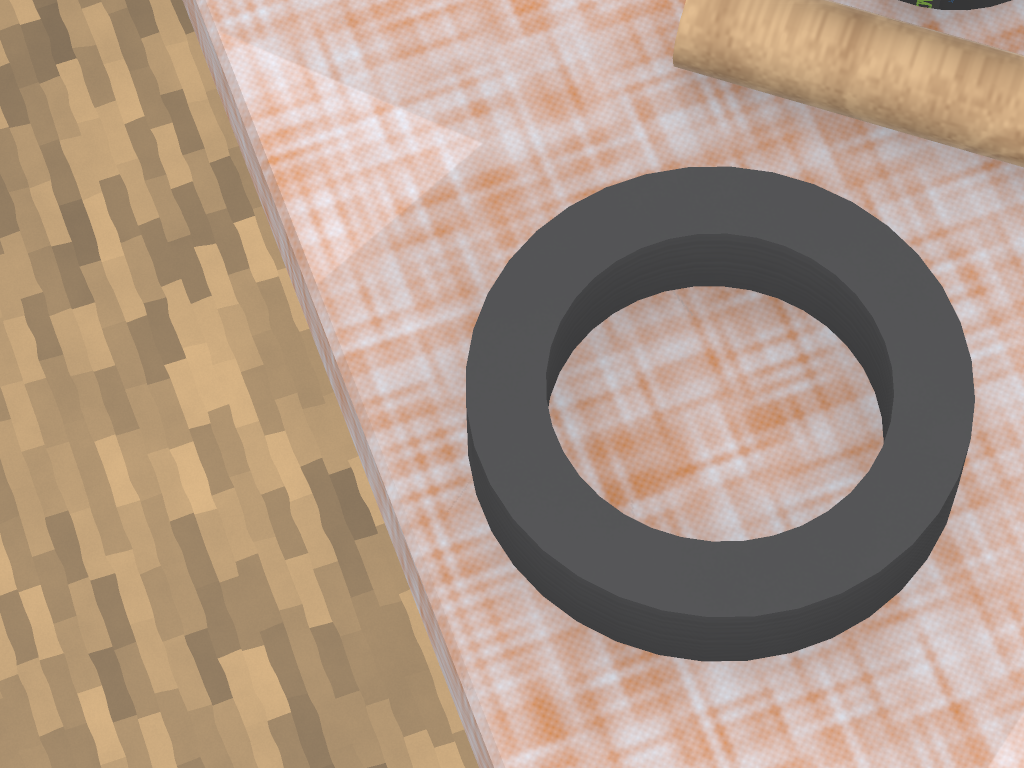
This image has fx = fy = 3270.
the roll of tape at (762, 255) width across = 11 centimeters
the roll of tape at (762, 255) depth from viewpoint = 74 centimeters
